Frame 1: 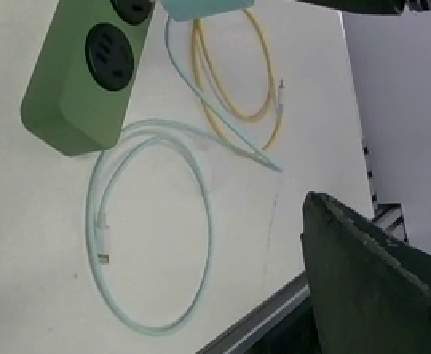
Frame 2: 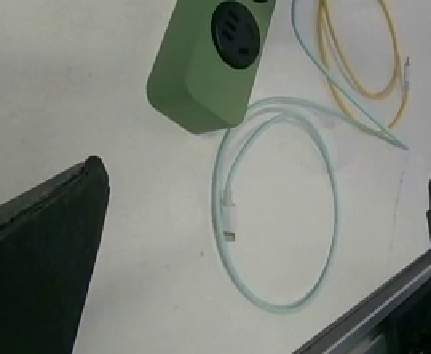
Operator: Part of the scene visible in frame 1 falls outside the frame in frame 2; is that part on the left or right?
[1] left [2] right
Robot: [2]
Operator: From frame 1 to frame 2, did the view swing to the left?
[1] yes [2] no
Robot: [1]
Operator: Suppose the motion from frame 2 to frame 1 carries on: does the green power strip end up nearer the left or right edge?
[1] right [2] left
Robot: [2]
